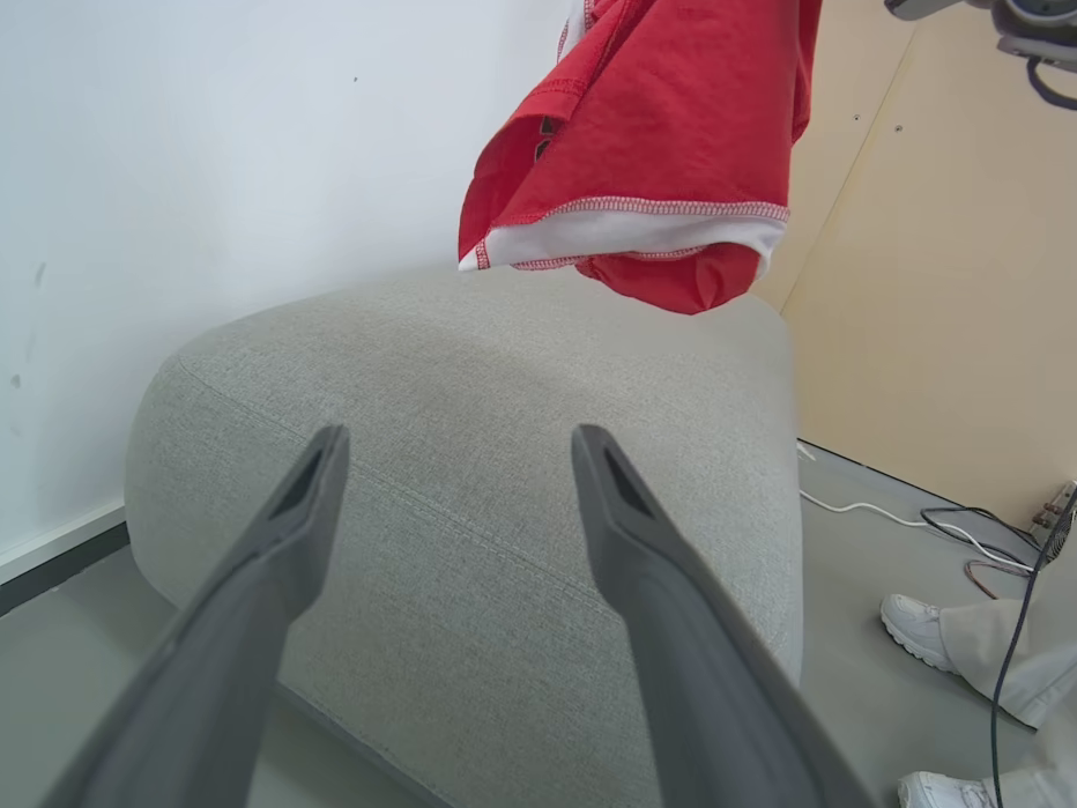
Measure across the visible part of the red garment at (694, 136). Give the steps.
Real size ≈ 13.2 cm
Opposite edges: (522, 102), (789, 155)
Size in the image = √((789 − 522)² + (155 − 102)²) = 272 px
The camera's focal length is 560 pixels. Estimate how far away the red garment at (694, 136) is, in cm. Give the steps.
Depth = focal length × real size ÷ size in the image = 560 × 13.2 ÷ 272 = 27.2 cm
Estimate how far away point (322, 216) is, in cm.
74.3
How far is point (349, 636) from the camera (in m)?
0.406
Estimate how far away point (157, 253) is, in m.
0.559
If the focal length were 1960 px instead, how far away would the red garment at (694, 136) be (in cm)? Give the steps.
Depth = focal length × real size ÷ size in the image = 1960 × 13.2 ÷ 272 = 95.1 cm
